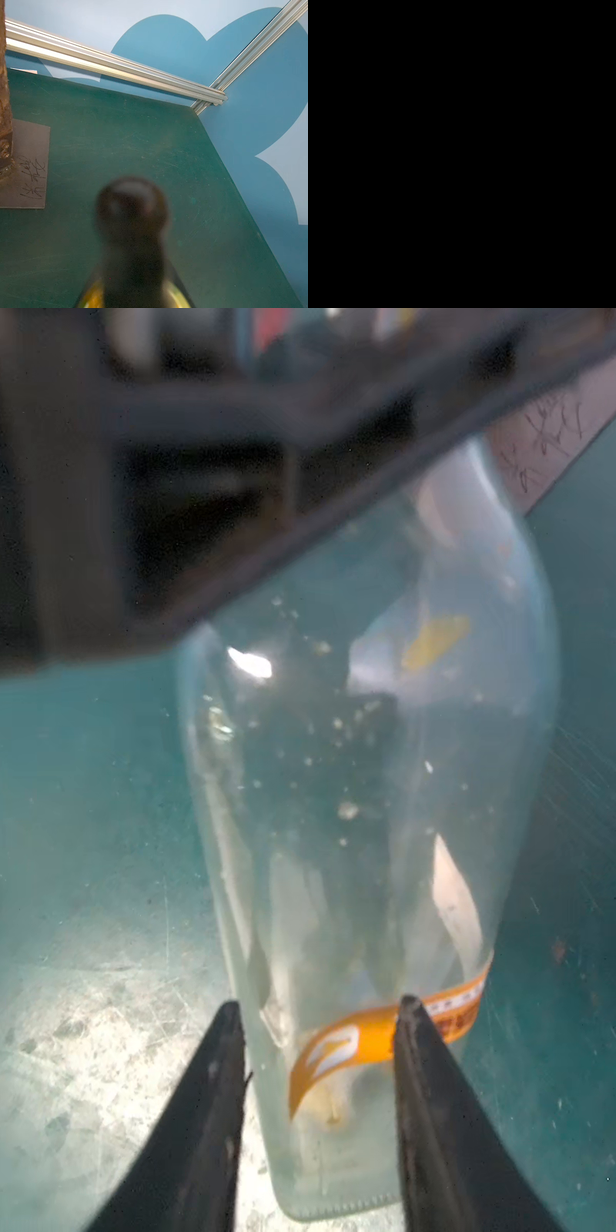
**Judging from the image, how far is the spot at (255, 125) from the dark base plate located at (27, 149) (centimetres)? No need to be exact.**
60

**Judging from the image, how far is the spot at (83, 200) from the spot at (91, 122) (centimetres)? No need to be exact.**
16

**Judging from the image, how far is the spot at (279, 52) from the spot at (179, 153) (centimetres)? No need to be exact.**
37

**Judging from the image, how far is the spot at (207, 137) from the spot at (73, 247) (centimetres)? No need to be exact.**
53

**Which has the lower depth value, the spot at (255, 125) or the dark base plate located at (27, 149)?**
dark base plate located at (27, 149)

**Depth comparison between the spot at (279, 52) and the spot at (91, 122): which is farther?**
spot at (279, 52)

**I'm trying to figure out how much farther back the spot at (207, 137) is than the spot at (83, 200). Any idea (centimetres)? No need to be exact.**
36

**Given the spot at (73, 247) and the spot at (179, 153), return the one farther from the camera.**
spot at (179, 153)

